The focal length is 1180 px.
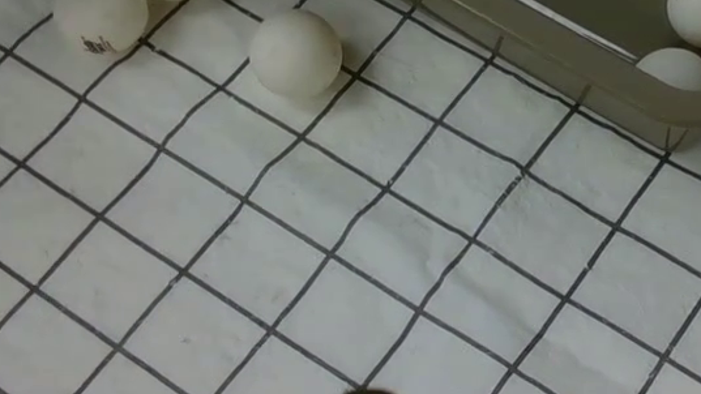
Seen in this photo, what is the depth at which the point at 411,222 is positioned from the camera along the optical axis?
0.52m

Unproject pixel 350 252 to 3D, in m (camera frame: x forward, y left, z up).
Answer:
(0.522, 0.000, -0.024)

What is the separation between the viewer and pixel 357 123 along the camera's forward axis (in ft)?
1.81

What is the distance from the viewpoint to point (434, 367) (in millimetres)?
489

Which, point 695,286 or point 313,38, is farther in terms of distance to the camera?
point 313,38

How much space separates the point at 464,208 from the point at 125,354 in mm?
153

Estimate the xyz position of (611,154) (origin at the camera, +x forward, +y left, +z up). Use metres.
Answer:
(0.520, -0.116, 0.019)

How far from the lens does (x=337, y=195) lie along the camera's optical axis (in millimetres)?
537

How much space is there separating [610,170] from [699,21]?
0.253ft

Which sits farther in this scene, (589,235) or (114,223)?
(114,223)

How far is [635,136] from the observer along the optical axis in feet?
1.71

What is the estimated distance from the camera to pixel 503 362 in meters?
0.48

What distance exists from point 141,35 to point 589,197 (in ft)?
0.77

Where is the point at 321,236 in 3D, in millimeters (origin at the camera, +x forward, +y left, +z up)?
(528, 12, -17)

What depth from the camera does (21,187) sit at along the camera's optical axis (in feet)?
1.86

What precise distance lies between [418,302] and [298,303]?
51mm

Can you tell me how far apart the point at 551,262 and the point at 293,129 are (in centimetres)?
13.8

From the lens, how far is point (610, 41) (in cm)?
54.2

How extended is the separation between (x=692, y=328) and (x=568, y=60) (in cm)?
12.6

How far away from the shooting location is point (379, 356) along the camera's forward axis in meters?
0.50
